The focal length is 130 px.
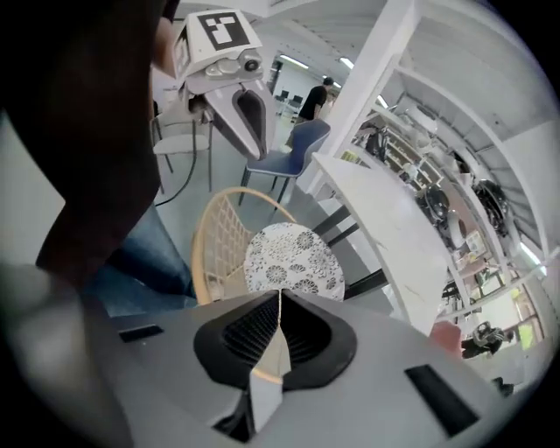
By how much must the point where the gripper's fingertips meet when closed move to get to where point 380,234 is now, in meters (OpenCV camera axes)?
(0.257, -0.026, 0.183)

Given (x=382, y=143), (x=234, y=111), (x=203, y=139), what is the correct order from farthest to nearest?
(x=382, y=143) > (x=203, y=139) > (x=234, y=111)

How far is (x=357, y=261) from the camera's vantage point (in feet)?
3.805

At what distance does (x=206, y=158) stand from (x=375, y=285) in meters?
1.851

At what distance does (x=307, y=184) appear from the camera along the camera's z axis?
1.477m

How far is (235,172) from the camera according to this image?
1.361m

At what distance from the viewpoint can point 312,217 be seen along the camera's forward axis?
1.330 m

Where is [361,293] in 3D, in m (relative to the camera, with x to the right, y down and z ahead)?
(0.300, 0.260, 0.417)

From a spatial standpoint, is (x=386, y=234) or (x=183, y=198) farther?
(x=183, y=198)

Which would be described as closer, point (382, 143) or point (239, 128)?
point (239, 128)

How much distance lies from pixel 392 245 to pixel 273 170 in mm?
827

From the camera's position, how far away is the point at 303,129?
89.8 cm

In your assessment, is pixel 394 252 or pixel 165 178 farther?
pixel 165 178

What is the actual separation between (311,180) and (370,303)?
4.559 feet

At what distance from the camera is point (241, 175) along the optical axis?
1.359m

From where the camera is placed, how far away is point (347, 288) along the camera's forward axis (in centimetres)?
93.7

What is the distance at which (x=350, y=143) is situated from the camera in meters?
1.035

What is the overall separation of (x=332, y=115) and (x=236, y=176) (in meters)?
1.107

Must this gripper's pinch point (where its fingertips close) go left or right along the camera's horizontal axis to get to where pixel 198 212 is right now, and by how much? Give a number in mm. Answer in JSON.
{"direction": "left", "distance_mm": 660}

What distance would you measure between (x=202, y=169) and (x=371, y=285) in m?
1.651

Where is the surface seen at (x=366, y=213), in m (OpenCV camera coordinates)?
(0.229, -0.028, 0.321)

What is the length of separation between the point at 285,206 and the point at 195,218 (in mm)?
805

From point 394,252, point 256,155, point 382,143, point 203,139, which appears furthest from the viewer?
point 382,143

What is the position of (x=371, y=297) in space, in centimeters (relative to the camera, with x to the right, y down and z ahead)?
(85.0, 69.8, 101.2)

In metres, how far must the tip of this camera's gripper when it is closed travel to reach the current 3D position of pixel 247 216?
1.018

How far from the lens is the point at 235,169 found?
139.9 centimetres

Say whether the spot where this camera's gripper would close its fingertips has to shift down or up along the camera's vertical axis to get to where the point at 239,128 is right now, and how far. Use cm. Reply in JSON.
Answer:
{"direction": "up", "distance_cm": 15.4}
